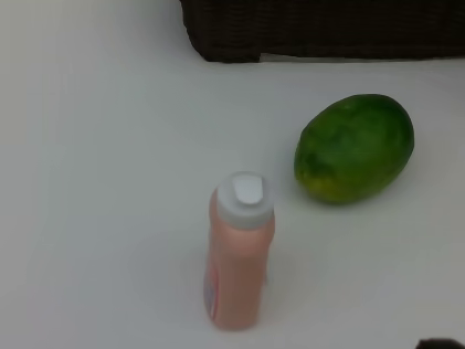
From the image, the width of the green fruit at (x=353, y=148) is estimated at 7.9cm.
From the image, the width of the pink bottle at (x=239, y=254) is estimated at 3.1cm.
